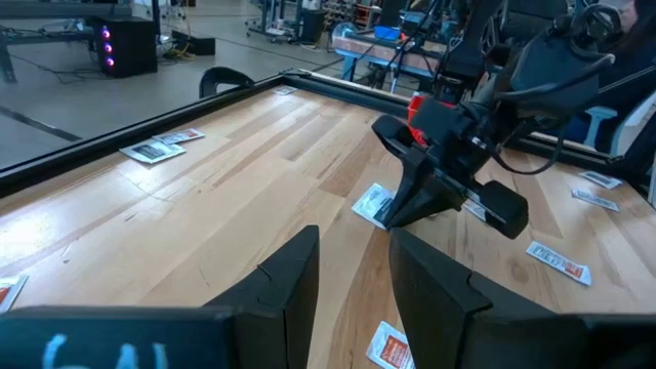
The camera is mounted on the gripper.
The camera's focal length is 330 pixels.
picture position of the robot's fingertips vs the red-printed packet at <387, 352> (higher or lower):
Higher
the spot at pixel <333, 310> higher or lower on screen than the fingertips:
Lower
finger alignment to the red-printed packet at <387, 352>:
Right by 3.1 centimeters and down by 13.8 centimeters
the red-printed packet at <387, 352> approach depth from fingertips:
8.8 centimeters
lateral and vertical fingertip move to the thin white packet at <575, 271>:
Right by 25.7 centimeters and down by 15.2 centimeters
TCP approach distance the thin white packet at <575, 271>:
21.1 centimeters
